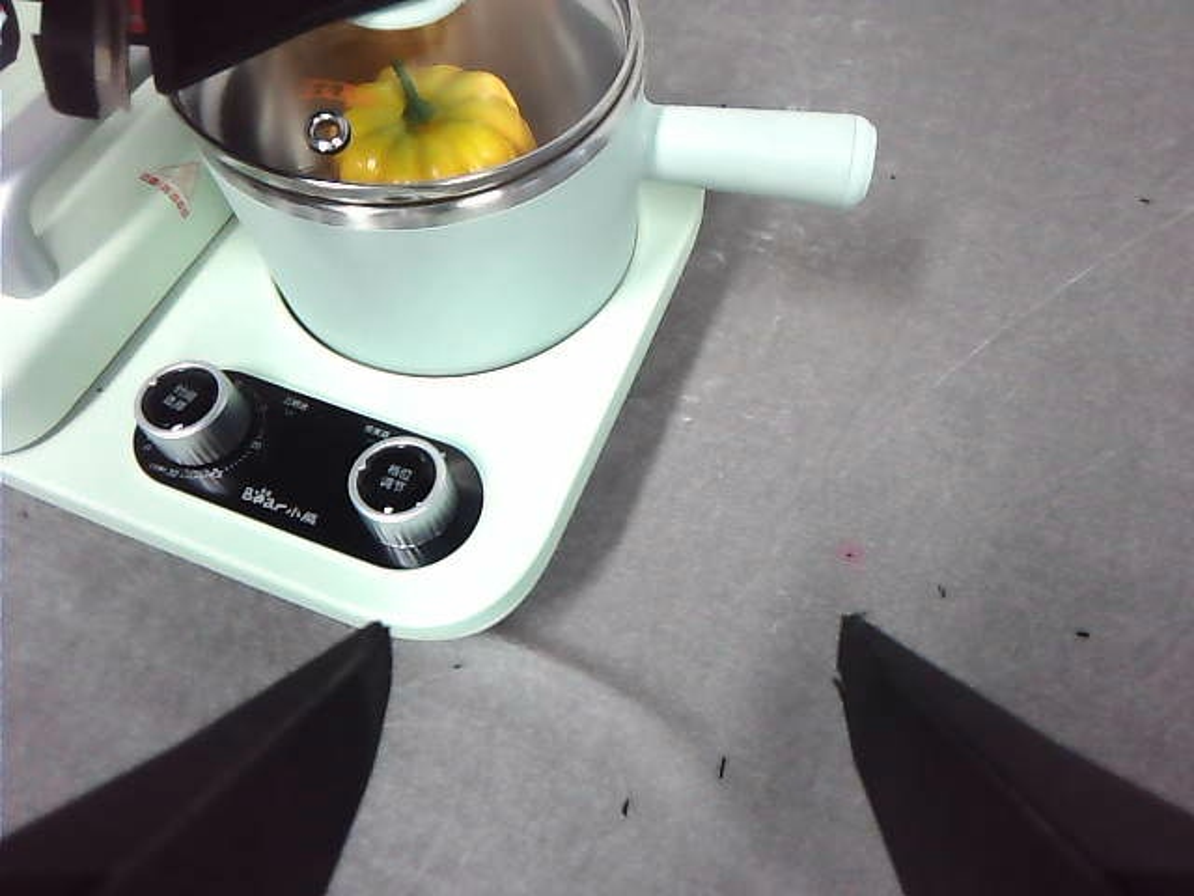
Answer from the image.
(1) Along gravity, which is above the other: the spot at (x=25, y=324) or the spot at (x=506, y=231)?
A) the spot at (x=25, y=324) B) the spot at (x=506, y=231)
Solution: B
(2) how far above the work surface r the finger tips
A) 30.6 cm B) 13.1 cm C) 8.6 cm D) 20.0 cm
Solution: D
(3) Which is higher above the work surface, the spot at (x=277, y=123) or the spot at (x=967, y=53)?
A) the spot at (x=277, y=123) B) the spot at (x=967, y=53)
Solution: A
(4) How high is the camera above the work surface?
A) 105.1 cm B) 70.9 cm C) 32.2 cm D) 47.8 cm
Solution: C
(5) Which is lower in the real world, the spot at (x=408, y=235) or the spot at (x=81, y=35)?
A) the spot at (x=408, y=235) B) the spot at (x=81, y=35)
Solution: A
